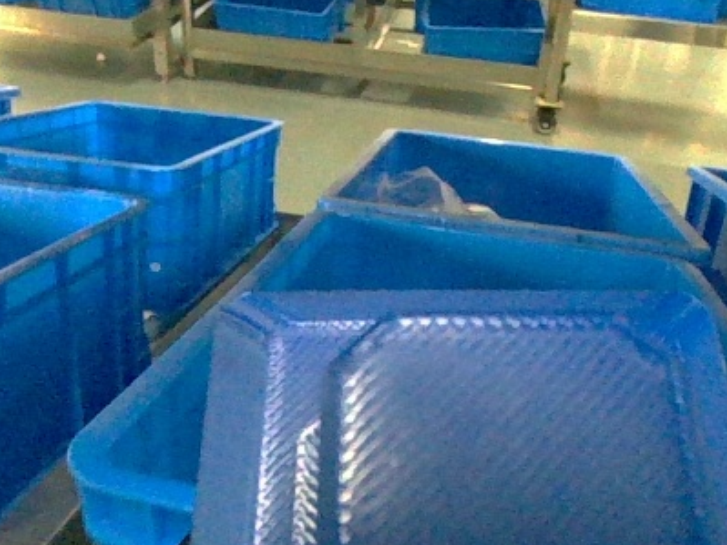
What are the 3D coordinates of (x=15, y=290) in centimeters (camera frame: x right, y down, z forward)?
(-21.5, 1.2, 45.5)

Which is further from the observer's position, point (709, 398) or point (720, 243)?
point (720, 243)

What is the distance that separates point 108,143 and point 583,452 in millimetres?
1211

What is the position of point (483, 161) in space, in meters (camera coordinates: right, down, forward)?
(0.176, -0.161, 1.088)

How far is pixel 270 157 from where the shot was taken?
43.36 inches

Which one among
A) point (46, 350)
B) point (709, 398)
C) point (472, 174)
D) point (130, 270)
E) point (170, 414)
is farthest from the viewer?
point (472, 174)

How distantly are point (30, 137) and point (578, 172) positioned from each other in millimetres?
763

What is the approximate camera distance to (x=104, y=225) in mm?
568

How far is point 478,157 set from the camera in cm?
108.9

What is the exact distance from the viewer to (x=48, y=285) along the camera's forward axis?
0.493 m

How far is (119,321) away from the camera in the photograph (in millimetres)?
600

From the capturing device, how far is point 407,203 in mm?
874

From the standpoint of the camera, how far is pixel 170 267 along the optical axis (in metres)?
0.786

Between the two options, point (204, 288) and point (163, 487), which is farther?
point (204, 288)

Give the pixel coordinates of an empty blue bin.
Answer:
(124,467)

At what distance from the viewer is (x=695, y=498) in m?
0.062
